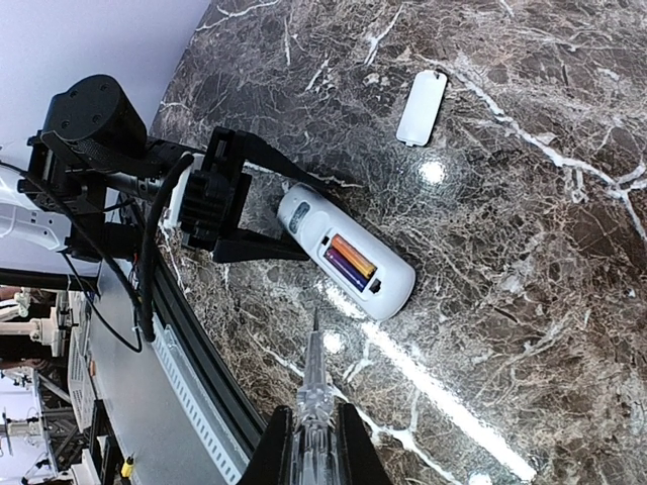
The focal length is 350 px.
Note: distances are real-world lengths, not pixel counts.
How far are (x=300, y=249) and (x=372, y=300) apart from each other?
8.7 cm

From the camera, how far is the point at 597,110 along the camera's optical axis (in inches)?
6.13

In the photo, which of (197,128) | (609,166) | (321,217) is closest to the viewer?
(609,166)

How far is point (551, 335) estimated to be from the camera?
0.17m

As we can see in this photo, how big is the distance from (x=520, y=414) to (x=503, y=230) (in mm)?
118

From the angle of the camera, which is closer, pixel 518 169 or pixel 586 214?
pixel 586 214

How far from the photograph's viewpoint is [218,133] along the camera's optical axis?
24.6 cm

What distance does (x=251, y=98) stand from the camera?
1.286 ft

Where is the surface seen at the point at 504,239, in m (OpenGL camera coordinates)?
(0.120, 0.002, -0.195)

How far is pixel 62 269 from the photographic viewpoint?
674 mm

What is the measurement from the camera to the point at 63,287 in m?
0.69

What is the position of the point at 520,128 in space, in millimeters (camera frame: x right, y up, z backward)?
(136, 75, -192)

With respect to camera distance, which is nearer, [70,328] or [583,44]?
[583,44]

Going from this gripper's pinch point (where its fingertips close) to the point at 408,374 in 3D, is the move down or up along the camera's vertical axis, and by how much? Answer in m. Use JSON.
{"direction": "down", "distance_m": 0.040}

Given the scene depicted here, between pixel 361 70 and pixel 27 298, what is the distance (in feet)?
4.36

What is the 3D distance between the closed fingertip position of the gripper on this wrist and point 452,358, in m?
0.15

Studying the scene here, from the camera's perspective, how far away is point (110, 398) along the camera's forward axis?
65.2 centimetres

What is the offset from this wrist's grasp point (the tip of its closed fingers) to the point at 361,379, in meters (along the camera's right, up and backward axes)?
(0.036, -0.053, -0.158)

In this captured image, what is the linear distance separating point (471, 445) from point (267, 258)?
0.686 feet

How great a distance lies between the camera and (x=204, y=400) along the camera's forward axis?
1.256 feet

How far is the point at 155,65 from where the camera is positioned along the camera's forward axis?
1.928 ft

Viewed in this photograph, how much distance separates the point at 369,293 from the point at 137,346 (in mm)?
481

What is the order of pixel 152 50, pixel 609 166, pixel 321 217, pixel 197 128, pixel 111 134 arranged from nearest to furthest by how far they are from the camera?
pixel 609 166 → pixel 111 134 → pixel 321 217 → pixel 197 128 → pixel 152 50

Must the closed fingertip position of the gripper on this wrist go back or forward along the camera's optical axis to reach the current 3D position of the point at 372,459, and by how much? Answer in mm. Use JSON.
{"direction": "back", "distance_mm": 30}

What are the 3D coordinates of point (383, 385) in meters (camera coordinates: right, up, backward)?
(0.052, -0.105, -0.239)

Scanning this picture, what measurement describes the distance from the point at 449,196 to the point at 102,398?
89.2 cm

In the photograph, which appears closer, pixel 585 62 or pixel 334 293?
pixel 585 62
